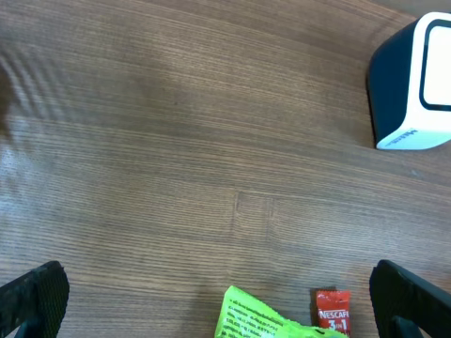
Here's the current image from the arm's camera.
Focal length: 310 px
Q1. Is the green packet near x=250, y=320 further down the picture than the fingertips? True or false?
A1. True.

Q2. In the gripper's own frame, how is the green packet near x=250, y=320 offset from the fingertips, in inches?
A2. The gripper should go 1.0 inches right, 5.7 inches down and 3.8 inches forward.

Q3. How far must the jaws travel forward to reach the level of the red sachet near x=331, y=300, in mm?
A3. Approximately 134 millimetres.

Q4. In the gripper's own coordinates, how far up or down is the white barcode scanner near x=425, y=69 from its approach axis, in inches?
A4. It's 1.2 inches up in the gripper's frame.

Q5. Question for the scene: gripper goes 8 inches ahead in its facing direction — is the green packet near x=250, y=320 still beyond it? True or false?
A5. False.

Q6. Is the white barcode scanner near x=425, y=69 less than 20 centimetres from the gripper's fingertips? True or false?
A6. False.

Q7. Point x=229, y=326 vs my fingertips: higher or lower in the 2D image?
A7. In the 2D image, point x=229, y=326 appears lower than the fingertips.

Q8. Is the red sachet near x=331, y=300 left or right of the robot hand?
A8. Easy: right.

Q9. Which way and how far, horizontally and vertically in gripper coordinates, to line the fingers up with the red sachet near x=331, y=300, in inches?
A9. The in-plane displacement from the gripper axis to the red sachet near x=331, y=300 amounts to 4.1 inches right and 6.6 inches down.

